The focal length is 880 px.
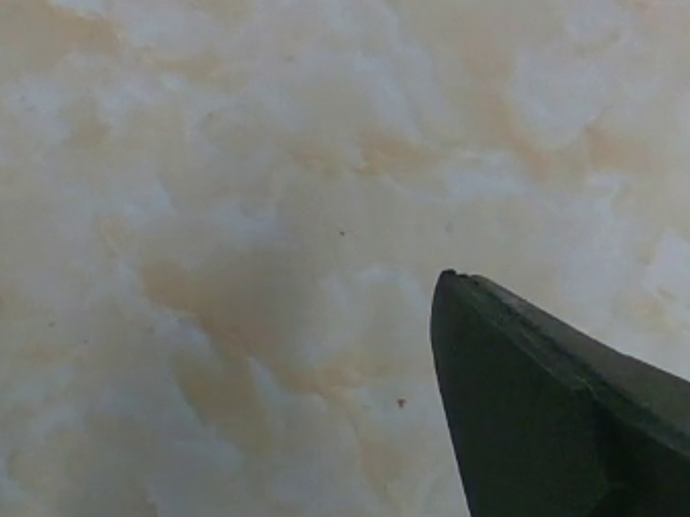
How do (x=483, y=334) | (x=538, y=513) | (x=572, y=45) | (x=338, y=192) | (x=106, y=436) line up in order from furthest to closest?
(x=572, y=45), (x=338, y=192), (x=106, y=436), (x=483, y=334), (x=538, y=513)

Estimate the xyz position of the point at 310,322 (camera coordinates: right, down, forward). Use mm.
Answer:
(-9, 15, 210)

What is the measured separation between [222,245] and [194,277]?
0.035ft

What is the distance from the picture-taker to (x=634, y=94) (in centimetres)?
24.0

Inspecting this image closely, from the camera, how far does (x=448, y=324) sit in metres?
0.152

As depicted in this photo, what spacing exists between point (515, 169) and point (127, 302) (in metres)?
0.102

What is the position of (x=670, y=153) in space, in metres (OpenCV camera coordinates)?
(0.080, -0.027, 0.236)

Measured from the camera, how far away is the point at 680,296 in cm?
22.5

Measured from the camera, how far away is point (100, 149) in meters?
0.215

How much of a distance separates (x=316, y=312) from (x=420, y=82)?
0.222ft

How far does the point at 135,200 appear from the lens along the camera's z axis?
213mm

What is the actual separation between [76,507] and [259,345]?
0.179 ft

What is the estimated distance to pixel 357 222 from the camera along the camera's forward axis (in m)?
0.219

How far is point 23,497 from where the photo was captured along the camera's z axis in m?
0.190

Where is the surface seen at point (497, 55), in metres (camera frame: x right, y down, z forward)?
(0.039, -0.053, 0.238)

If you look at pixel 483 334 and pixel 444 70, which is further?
pixel 444 70

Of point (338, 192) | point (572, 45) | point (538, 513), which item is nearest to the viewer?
point (538, 513)

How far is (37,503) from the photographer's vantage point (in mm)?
190

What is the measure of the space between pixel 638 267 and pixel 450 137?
5.4 cm

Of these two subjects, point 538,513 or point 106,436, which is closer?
point 538,513

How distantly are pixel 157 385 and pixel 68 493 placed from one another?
0.031 metres

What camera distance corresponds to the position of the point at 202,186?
0.710ft

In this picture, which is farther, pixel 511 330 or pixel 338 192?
pixel 338 192
